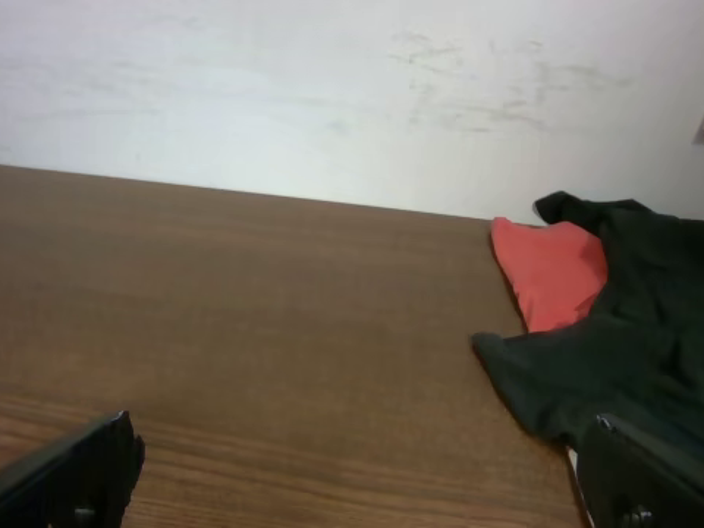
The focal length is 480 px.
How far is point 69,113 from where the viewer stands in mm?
607

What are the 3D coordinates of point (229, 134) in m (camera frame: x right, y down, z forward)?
(-0.154, -0.163, 0.601)

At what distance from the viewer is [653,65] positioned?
0.51 metres

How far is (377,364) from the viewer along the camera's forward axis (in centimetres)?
36.2

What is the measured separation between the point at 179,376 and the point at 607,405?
298 millimetres

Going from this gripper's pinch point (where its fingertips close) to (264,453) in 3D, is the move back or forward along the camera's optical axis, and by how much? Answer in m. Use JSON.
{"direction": "forward", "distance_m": 0.191}

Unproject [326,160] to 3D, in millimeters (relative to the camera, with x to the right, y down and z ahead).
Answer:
(-32, -131, 604)

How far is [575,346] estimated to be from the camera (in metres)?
0.38

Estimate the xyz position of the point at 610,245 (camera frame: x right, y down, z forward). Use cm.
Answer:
(27.6, -1.9, 50.2)

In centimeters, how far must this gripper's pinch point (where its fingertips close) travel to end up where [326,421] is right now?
22.7

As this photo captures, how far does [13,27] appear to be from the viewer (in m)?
0.56

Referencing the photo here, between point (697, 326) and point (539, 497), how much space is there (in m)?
0.24

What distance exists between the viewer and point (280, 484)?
10.60 inches

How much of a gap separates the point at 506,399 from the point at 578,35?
0.41m

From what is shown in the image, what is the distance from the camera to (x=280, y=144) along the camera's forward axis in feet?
1.97

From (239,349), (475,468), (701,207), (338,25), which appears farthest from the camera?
(701,207)

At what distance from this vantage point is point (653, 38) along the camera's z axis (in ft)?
1.64

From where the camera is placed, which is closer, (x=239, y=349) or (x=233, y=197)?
(x=239, y=349)

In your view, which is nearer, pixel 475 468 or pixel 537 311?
pixel 475 468

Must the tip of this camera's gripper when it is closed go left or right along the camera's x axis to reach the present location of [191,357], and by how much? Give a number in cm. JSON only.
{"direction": "left", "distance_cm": 12.0}

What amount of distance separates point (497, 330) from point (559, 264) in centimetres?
13.9

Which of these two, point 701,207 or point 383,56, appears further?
point 701,207

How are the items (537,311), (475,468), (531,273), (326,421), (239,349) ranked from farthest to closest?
(531,273) → (537,311) → (239,349) → (326,421) → (475,468)

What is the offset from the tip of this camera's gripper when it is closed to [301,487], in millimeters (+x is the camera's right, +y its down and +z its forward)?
(-30, 92, 173)

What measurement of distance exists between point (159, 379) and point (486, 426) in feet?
0.74

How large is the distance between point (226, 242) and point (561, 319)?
338 mm

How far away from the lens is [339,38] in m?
0.53
